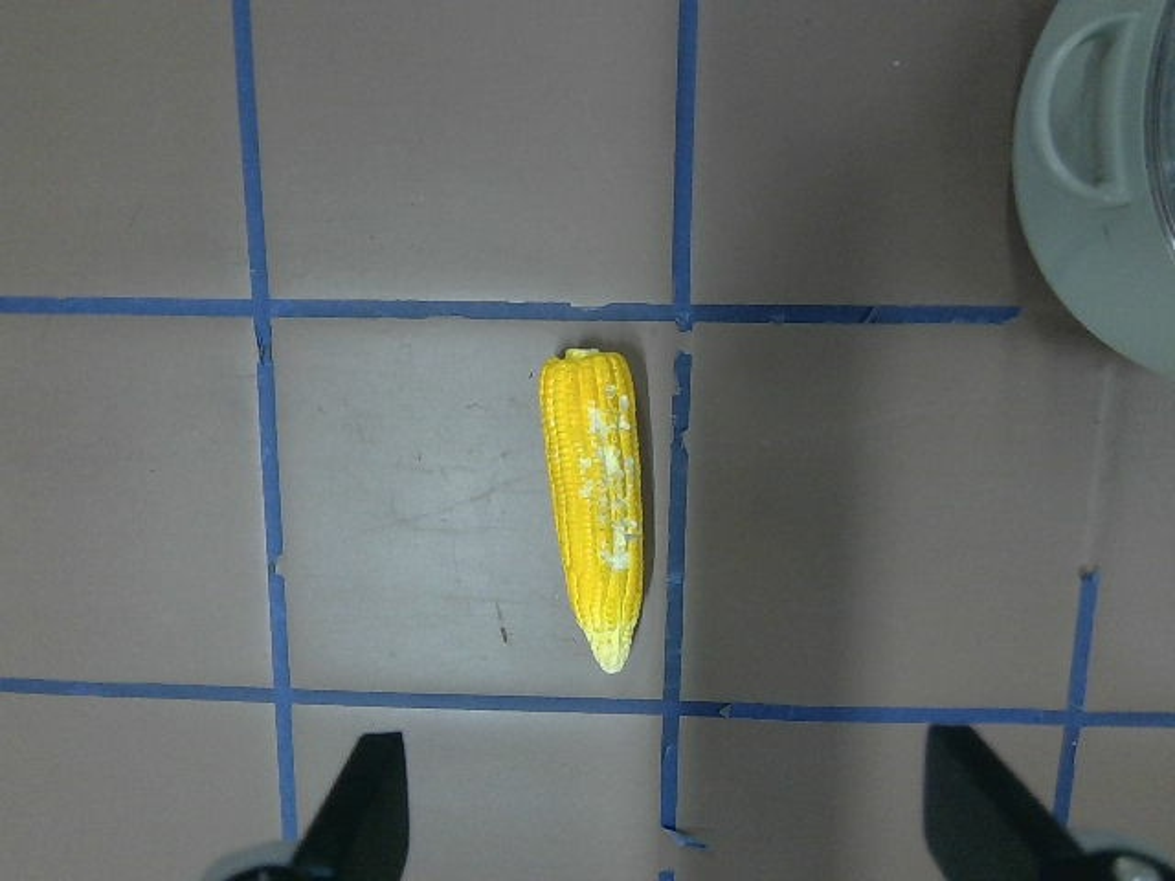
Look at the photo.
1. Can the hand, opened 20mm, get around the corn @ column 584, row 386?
no
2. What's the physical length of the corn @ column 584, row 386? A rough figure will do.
around 189mm
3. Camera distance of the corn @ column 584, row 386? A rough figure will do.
About 454mm.
